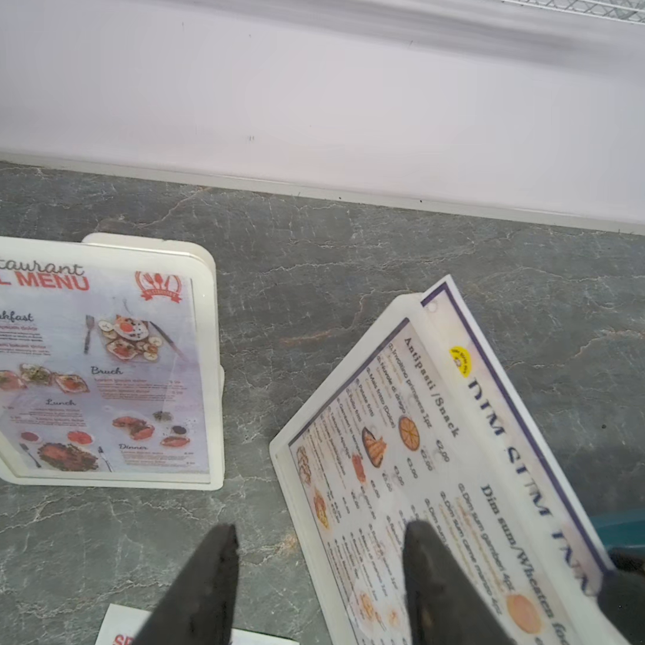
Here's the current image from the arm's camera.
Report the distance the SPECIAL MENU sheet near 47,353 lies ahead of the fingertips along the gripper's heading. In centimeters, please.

12.5 centimeters.

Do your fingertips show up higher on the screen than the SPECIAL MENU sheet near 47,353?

No.

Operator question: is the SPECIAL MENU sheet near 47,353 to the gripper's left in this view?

Yes.

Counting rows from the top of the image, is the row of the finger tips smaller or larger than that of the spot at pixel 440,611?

Smaller.

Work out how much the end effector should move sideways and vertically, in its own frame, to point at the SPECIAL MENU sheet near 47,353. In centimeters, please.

Left: 14.5 centimeters, then down: 2.4 centimeters.

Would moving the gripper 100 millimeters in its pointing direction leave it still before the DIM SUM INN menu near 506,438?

No.

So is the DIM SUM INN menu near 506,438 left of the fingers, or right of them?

Right.

